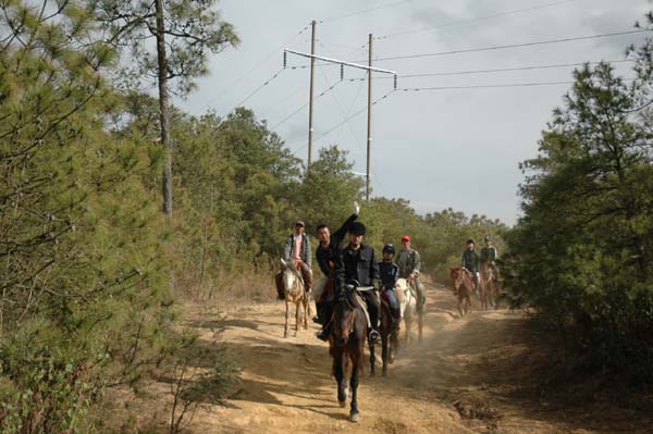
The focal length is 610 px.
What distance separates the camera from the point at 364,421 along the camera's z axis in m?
8.44

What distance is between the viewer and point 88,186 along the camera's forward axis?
243 inches

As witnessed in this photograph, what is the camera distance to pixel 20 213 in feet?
19.6

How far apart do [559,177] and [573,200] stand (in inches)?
17.9

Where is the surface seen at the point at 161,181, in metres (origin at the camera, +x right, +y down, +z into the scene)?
(-4.34, -0.95, 16.12)

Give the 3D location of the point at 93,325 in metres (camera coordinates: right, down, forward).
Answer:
(-2.25, 1.05, 5.89)

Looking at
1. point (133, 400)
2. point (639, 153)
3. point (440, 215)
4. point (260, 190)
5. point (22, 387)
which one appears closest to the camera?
point (22, 387)

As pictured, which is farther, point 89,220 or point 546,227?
point 546,227

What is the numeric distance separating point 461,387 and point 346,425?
3.84 meters

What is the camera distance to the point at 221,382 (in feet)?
26.0

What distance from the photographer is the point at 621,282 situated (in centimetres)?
849

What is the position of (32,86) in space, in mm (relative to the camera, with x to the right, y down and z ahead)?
(-2772, -1230, 5766)

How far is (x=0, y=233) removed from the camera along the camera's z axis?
5.85m

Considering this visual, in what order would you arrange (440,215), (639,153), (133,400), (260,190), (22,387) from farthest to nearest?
(440,215), (260,190), (639,153), (133,400), (22,387)

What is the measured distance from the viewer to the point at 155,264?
22.0 feet

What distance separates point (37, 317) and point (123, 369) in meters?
1.55

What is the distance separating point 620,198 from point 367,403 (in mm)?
5091

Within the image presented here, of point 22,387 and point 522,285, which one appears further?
point 522,285

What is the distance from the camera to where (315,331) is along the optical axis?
605 inches

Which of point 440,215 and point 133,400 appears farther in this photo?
point 440,215

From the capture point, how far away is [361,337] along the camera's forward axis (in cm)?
897

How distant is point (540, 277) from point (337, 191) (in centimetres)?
1672

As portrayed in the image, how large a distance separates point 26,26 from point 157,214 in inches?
92.9
